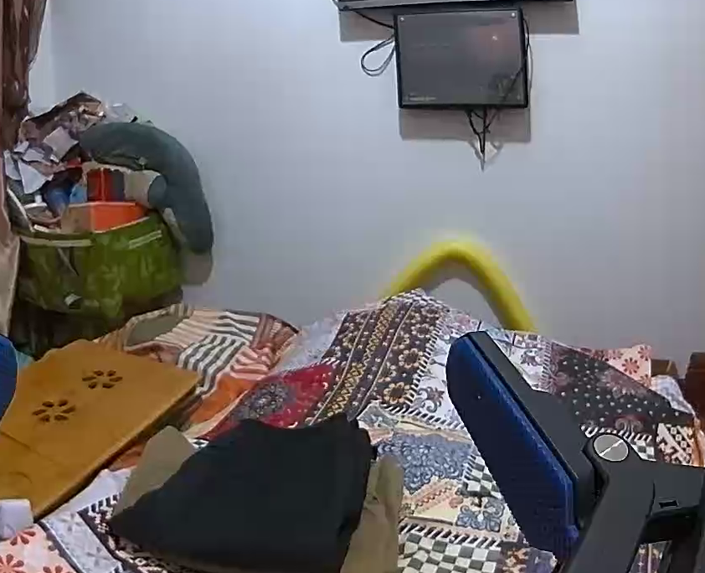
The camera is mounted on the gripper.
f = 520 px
how far is it the surface at (522, 158) to the surface at (136, 53)
Options: 1.50 metres | 2.66 metres | 8.33 metres | 4.71 metres
=> 1.50 metres
Which is the more faraway one, the surface at (169, 503) or the surface at (438, 234)?
Options: the surface at (169, 503) | the surface at (438, 234)
=> the surface at (438, 234)
Is the surface at (456, 554) less than 1.1 metres away from where the picture was taken?
Options: No | Yes
=> Yes
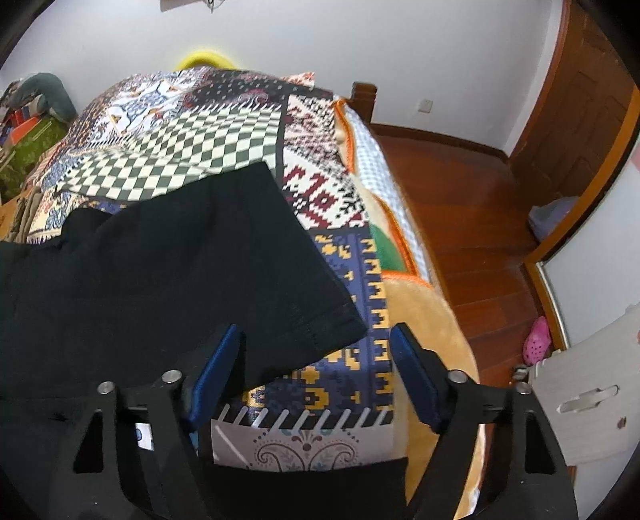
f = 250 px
how far is it the surface at (358, 127) to the surface at (409, 85)
Options: 2.29 metres | 1.08 metres
=> 1.08 metres
Which is the more faraway one, the surface at (166, 231) or the surface at (347, 442)?
Options: the surface at (347, 442) | the surface at (166, 231)
=> the surface at (166, 231)
Is the surface at (208, 189) less than 0.087 metres away from where the picture was taken?
Options: Yes | No
=> No
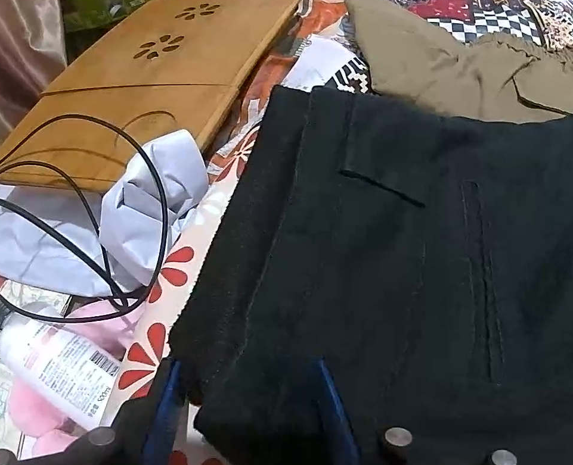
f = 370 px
how far is it the surface at (289, 359) to the surface at (130, 93)
Options: 0.20 metres | 0.41 metres | 0.28 metres
=> 0.41 metres
Which is the more faraway one, the surface at (186, 124) or the surface at (188, 353)?
Options: the surface at (186, 124) | the surface at (188, 353)
=> the surface at (186, 124)
Is the surface at (307, 53) less than 0.1 metres away from where the picture was taken?
Options: Yes | No
=> No
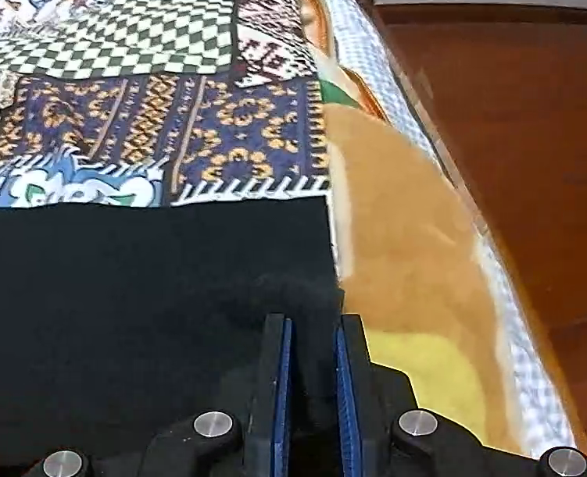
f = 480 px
how far is it the surface at (124, 106) to the surface at (91, 129)
Options: 0.07 metres | 0.04 metres
=> 0.04 metres
Which is the more faraway one, the surface at (330, 243) or the surface at (502, 179)?
Options: the surface at (330, 243) | the surface at (502, 179)
=> the surface at (502, 179)
Is the surface at (91, 129) less than 0.6 metres away from where the picture was taken?
Options: Yes | No
=> Yes
